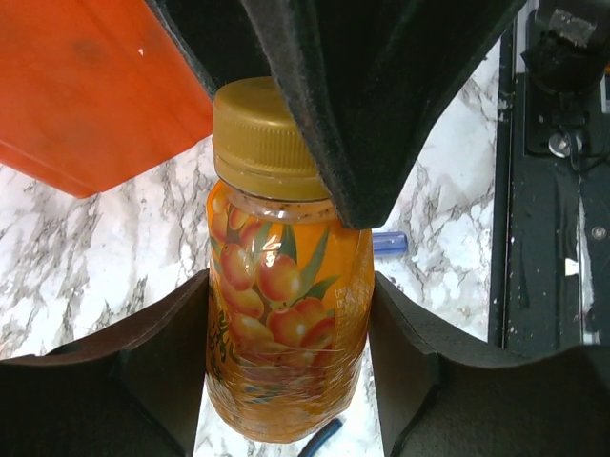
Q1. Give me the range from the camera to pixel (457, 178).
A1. 403 mm

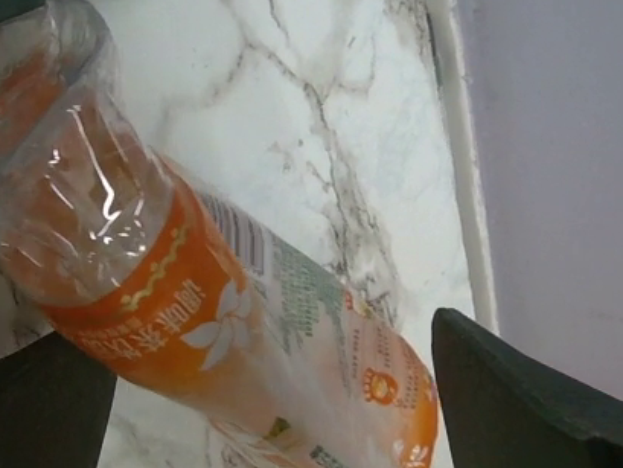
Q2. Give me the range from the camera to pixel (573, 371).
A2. 349 mm

